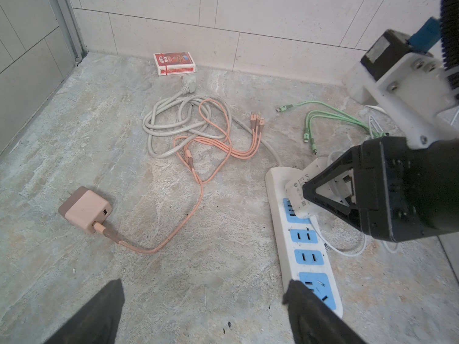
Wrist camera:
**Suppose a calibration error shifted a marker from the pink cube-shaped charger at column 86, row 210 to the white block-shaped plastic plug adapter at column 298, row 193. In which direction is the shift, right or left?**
right

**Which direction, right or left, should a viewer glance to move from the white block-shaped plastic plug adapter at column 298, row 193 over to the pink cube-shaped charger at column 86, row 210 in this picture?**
left

